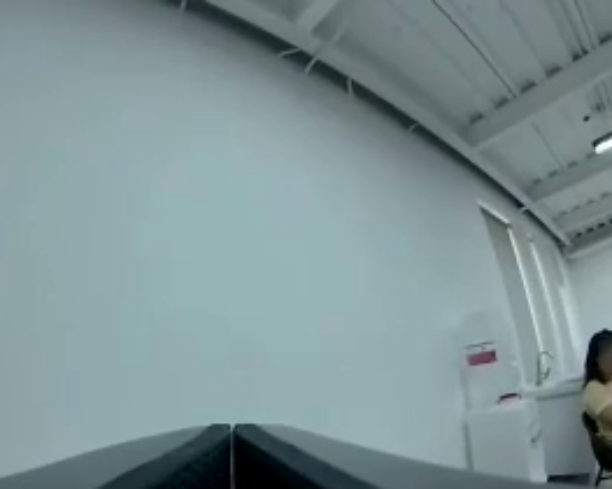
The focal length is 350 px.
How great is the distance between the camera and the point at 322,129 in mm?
1701

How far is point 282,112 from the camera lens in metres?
1.54

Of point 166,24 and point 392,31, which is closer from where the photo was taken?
point 166,24

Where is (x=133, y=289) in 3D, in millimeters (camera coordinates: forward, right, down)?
(818, -437, 116)

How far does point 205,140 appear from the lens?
1.17 meters

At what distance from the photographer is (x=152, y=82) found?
110.5 cm

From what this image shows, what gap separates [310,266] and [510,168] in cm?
321.4

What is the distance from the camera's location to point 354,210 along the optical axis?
1.61 metres

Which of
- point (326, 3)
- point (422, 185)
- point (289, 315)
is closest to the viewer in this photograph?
point (289, 315)

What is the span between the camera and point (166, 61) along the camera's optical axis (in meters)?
1.19

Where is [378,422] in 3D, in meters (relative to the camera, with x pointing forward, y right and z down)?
(1.243, 0.288, 0.659)

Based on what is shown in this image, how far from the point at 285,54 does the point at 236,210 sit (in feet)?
3.45

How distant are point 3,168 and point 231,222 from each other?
68.9 centimetres

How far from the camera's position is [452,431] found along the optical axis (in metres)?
1.57

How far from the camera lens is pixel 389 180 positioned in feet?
6.46

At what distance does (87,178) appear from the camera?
2.724ft

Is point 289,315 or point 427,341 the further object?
point 427,341

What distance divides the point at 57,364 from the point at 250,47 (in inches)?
62.82

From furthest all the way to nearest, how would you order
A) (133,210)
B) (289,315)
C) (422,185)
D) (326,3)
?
1. (422,185)
2. (326,3)
3. (289,315)
4. (133,210)

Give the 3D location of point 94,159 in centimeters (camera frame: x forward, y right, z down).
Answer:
(86.1, -58.8, -25.0)

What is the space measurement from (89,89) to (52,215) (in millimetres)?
468

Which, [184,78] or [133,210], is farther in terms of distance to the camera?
[184,78]

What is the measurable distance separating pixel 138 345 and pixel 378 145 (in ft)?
5.64
